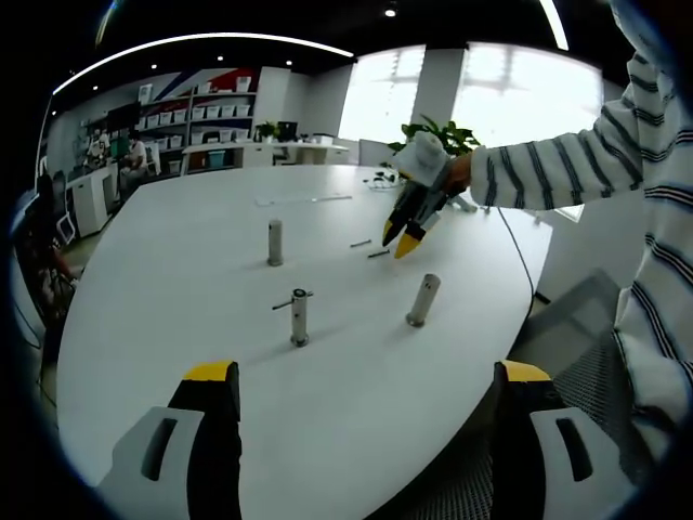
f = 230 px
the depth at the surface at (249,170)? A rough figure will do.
88 centimetres
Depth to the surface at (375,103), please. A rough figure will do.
314 centimetres
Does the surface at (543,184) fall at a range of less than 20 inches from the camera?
yes
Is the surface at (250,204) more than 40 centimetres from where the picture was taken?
yes
